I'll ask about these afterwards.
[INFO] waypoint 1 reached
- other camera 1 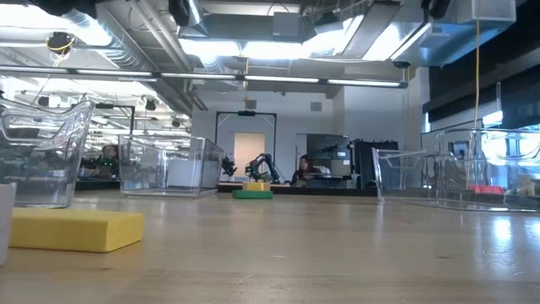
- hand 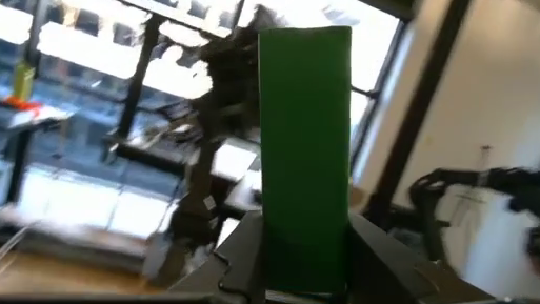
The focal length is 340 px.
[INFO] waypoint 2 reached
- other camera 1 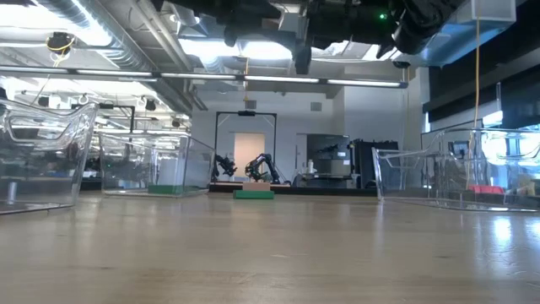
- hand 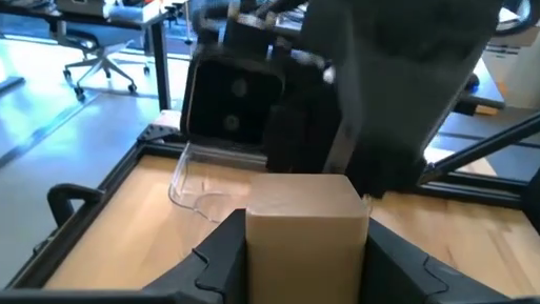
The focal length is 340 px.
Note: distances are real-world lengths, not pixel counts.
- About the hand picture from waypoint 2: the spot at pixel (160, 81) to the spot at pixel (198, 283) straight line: 2.30 m
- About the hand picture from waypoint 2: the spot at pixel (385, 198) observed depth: 0.61 m
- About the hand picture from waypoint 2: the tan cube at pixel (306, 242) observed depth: 0.08 m
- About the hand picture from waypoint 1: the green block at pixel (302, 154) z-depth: 0.09 m
